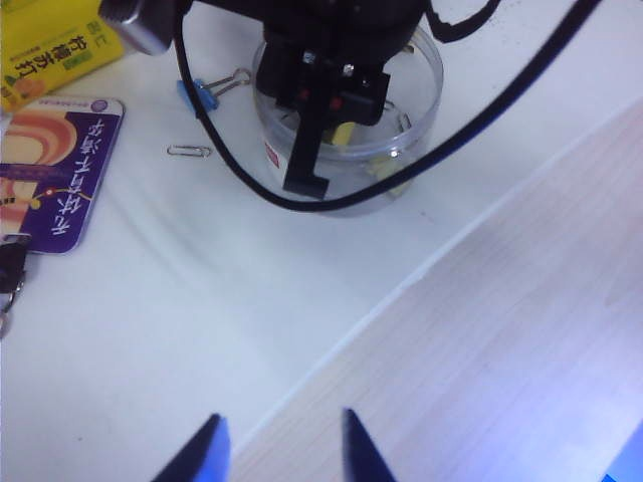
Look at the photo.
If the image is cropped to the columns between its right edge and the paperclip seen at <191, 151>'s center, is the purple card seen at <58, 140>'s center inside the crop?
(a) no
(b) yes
a
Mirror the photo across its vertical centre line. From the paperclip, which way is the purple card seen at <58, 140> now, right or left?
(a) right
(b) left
a
